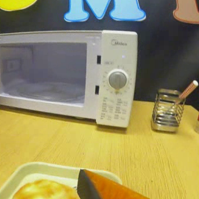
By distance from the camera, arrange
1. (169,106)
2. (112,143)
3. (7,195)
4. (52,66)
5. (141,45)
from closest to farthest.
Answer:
(7,195) < (112,143) < (169,106) < (52,66) < (141,45)

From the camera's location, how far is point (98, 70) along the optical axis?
0.443 meters

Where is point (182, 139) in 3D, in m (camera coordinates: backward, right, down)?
(-0.439, 0.216, 0.110)

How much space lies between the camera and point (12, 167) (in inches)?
10.45

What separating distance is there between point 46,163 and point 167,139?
0.967 feet

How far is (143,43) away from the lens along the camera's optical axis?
72.9 cm

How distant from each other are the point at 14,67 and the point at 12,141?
0.324 metres

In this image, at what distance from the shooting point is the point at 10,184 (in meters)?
0.212

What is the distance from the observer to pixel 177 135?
18.19 inches

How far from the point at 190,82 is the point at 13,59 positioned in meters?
0.703

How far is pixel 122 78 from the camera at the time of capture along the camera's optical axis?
0.415m

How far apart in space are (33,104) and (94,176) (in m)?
0.398

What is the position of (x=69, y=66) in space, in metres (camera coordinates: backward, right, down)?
(-0.639, -0.099, -0.131)

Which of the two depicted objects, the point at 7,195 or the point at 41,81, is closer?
the point at 7,195

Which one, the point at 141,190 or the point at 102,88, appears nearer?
the point at 141,190

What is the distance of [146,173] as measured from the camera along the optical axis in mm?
308

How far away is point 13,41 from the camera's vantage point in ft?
1.425
